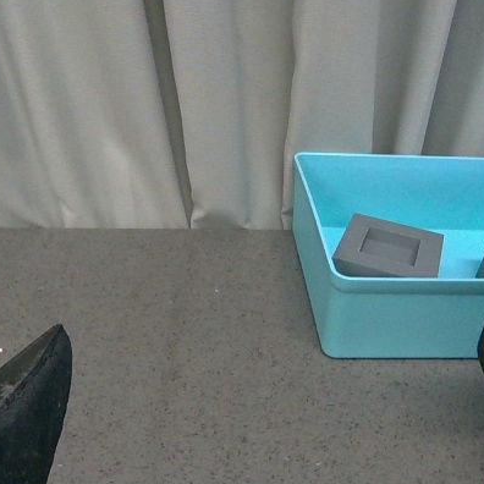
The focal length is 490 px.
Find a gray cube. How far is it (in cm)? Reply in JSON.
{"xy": [377, 246], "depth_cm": 47.5}
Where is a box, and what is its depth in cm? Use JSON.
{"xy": [407, 328], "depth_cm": 41.9}
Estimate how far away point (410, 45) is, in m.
0.521
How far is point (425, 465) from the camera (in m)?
0.363
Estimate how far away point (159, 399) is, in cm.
40.7
